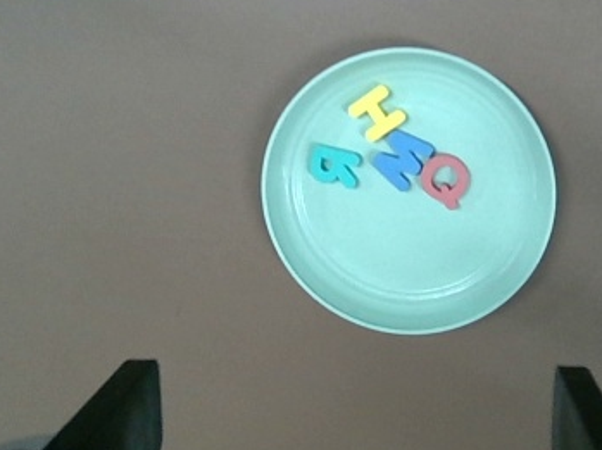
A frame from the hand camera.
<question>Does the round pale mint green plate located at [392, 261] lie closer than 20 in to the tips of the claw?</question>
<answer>yes</answer>
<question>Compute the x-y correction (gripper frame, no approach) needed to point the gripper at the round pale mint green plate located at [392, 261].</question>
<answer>right by 0.2 in, down by 1.9 in</answer>
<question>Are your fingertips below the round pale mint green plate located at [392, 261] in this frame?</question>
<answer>yes</answer>
